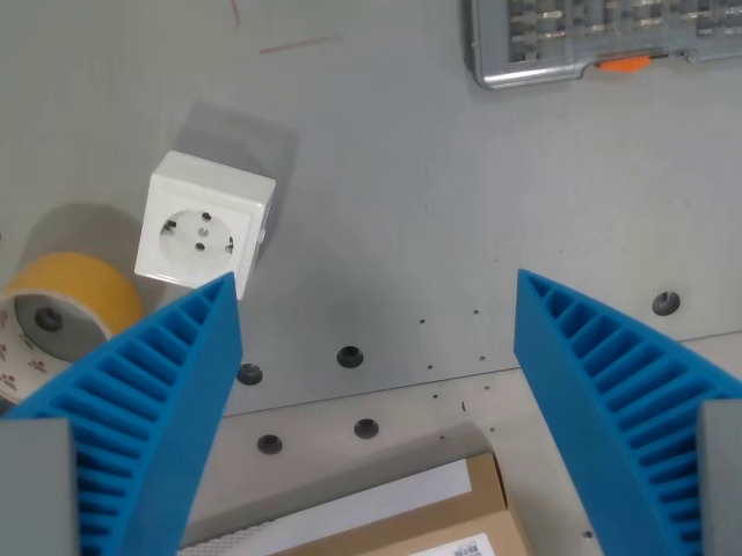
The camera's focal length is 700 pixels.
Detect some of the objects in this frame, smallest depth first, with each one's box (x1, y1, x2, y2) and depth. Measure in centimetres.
1. white power socket: [134, 152, 276, 299]; 39.6 cm
2. yellow tape roll: [0, 253, 144, 403]; 41.1 cm
3. cardboard box: [226, 454, 531, 556]; 46.8 cm

